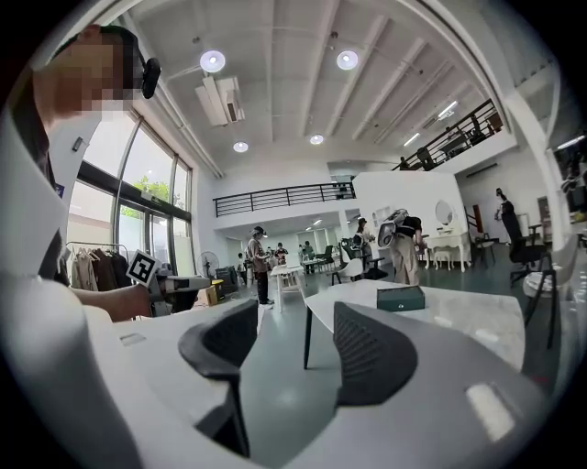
Q1. Give the pixel coordinates of the green box.
A1. (402,298)

Q2. how far away is point (178,195) from the camera in this shot
No need to be exact.
A2. 3.8 metres

